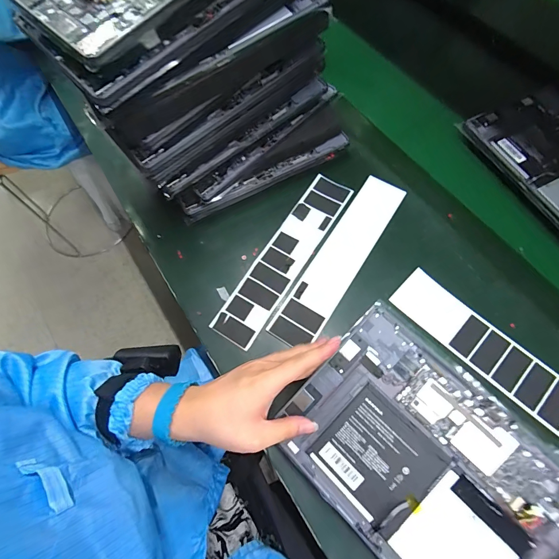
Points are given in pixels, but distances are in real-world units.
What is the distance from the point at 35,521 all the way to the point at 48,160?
3.247ft

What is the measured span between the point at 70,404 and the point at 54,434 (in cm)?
8.3

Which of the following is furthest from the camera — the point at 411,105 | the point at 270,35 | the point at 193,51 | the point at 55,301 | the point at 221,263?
the point at 55,301

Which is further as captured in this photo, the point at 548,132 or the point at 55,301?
the point at 55,301

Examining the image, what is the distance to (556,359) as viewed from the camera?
0.37m

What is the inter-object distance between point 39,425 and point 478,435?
0.36 m

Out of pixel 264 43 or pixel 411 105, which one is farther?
pixel 411 105

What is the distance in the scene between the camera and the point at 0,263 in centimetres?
126.8

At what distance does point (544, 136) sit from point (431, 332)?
1.128 ft

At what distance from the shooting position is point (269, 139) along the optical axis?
44.6cm

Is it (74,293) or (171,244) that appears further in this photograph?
(74,293)

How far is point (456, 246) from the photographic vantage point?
42.8 cm

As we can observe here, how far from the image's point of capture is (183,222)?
461mm

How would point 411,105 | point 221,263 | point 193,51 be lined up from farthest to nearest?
1. point 411,105
2. point 221,263
3. point 193,51

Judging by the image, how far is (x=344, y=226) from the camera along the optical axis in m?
0.45

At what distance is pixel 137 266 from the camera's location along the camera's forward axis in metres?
1.27

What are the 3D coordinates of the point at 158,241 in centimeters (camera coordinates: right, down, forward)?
(-16.9, -5.3, 45.8)

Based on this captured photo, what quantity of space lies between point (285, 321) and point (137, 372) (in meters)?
0.17

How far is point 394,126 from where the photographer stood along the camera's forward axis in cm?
55.8

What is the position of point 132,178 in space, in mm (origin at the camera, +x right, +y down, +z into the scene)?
(-218, -150, 489)

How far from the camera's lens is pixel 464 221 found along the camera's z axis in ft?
1.44

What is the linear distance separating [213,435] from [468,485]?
0.745ft

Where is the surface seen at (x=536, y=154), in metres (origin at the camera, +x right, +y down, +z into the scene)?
(0.359, -0.175, 0.459)
